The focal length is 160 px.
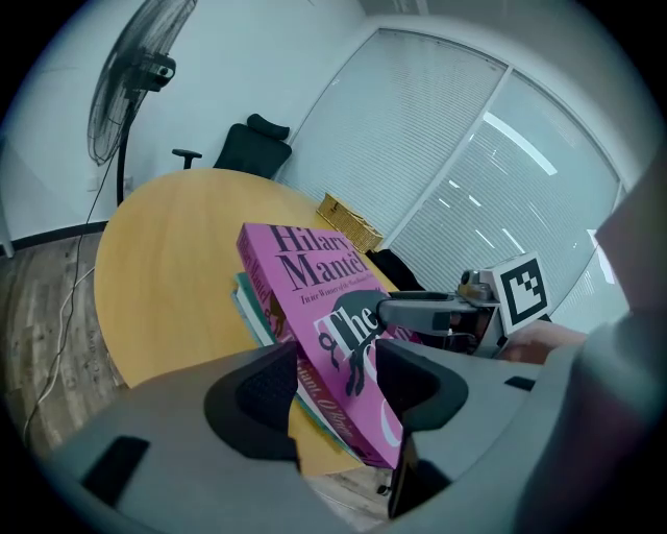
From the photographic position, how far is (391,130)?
2.359ft

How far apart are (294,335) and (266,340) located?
7.0 centimetres

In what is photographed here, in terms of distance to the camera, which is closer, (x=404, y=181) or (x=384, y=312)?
(x=384, y=312)

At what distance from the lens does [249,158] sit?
917mm

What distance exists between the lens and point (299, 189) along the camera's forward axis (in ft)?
3.56

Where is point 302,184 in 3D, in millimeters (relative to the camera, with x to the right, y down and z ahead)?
(-234, -603, 1063)

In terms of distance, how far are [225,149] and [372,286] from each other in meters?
1.34

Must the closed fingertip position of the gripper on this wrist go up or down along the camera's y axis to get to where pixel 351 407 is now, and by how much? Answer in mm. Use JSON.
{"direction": "down", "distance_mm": 44}

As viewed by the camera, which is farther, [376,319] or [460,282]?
[460,282]

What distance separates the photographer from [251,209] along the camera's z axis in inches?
14.48

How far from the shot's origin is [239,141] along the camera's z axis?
84.6 centimetres

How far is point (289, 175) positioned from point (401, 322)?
51.21 inches

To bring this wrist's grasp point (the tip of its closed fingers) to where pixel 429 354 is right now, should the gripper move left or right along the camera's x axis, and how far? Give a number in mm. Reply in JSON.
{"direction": "right", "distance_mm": 32}

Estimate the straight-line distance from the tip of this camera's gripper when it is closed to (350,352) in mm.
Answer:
17

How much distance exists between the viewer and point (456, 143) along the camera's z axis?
576 millimetres

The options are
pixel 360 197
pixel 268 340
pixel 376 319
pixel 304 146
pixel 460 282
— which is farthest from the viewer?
pixel 304 146

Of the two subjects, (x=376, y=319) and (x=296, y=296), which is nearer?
(x=296, y=296)

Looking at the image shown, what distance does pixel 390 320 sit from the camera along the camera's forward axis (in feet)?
0.51

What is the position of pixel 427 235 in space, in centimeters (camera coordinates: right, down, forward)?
(49.5, -16.6, 75.8)

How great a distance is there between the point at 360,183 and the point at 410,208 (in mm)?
332

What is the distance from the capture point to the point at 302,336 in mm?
100

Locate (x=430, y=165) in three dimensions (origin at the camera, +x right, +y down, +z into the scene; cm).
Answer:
(51.1, -53.7, 67.4)

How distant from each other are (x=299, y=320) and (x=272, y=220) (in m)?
0.35

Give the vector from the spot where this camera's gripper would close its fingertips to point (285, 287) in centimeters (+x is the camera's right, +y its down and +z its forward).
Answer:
(-4.6, -3.7, 0.7)

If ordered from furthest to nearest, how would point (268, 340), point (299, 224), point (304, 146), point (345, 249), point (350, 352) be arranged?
1. point (304, 146)
2. point (299, 224)
3. point (345, 249)
4. point (268, 340)
5. point (350, 352)

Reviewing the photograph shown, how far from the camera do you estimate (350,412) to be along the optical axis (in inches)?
3.29

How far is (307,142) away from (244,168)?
50.0 cm
